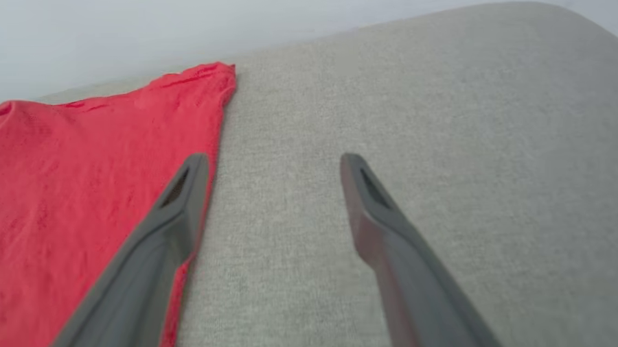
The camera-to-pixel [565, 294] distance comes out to 7.7in.
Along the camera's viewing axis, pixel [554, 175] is 9.4in out.
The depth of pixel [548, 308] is 7.5in.
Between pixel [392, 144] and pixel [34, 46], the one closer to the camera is pixel [392, 144].
